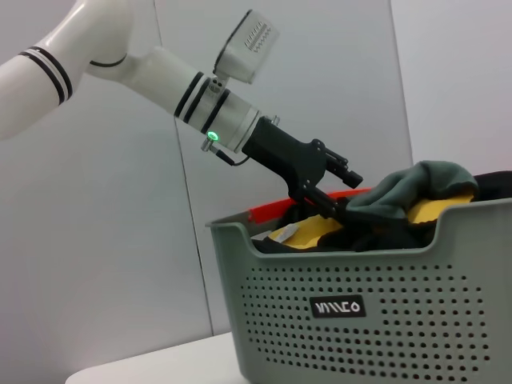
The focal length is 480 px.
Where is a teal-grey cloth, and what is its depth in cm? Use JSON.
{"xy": [434, 180], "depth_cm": 49.4}
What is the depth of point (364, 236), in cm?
47.2
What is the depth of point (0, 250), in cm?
66.7
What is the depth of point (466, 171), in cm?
49.6
